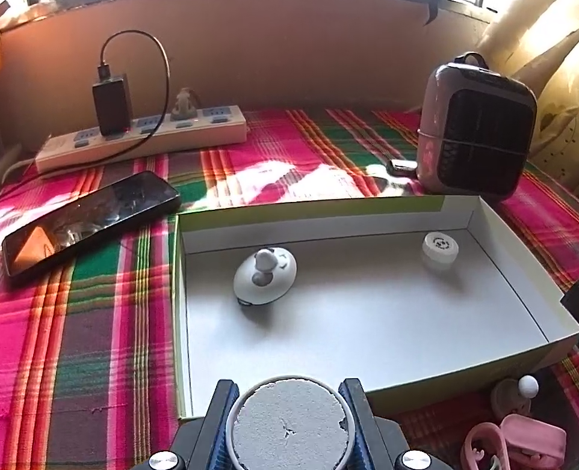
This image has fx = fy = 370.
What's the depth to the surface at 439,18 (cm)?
51 centimetres.

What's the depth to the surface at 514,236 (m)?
0.24 metres.

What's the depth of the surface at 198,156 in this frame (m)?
0.39 metres.

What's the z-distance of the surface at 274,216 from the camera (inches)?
10 inches.

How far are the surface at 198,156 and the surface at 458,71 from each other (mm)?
275 millimetres.

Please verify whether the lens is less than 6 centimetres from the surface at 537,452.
No.

